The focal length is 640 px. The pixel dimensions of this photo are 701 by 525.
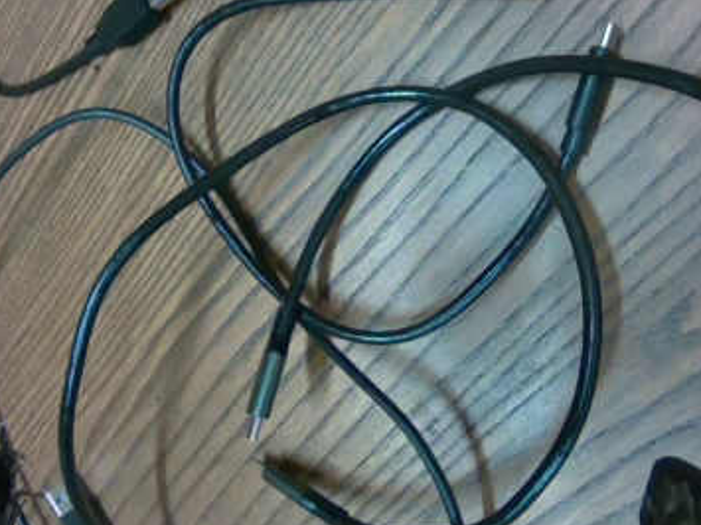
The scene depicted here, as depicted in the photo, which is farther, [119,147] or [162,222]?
[119,147]

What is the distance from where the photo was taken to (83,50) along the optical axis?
0.817 ft

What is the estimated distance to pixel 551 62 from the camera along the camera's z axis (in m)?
0.183

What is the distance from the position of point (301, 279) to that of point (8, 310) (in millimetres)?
160

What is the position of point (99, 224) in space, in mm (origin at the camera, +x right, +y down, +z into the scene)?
(-104, -16, 263)

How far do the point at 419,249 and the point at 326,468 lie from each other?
0.288 feet

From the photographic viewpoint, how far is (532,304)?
0.197 meters

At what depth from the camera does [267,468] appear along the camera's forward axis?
0.235m

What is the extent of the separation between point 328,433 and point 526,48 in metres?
0.144

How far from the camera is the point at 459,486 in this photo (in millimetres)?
213

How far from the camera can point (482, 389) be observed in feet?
0.676

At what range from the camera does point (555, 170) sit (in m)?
0.186

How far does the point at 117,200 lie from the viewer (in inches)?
10.12

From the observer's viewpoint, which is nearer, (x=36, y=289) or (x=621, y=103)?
(x=621, y=103)

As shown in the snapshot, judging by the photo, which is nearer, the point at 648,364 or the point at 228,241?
the point at 648,364

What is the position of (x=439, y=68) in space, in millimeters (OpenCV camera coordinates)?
(28, -61, 199)

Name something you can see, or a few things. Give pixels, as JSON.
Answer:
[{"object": "cables", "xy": [281, 346]}]

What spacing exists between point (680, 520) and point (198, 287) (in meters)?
0.191
